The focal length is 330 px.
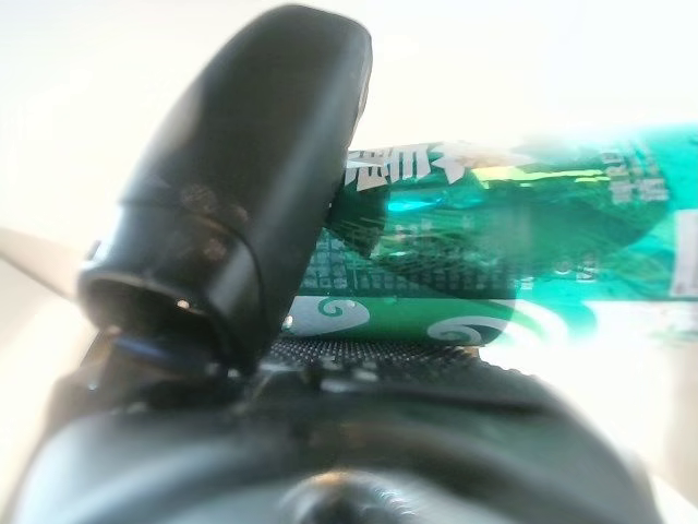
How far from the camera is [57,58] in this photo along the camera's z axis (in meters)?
0.255

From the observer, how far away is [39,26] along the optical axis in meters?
0.240

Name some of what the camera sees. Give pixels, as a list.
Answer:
- can (491, 262)
